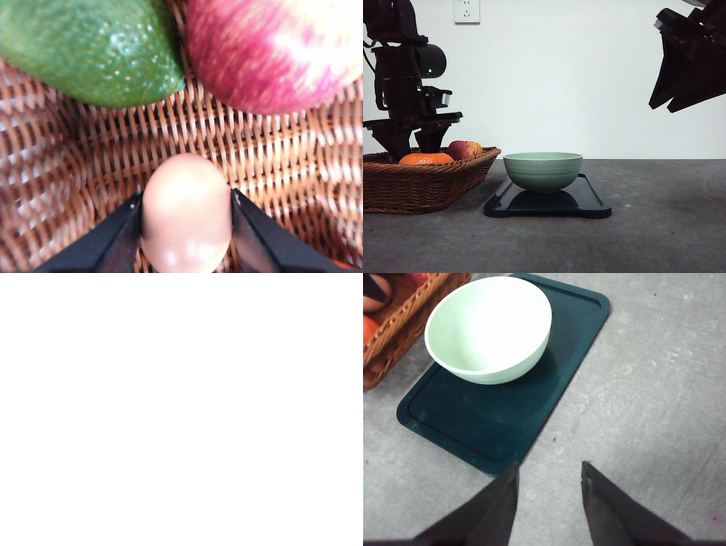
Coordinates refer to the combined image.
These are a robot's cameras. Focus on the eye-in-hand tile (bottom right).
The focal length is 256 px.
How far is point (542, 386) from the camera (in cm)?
29.4
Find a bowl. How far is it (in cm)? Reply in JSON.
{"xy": [488, 327], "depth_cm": 32.1}
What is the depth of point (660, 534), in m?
0.07
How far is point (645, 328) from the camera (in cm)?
32.0
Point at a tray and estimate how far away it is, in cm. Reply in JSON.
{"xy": [476, 427], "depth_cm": 27.9}
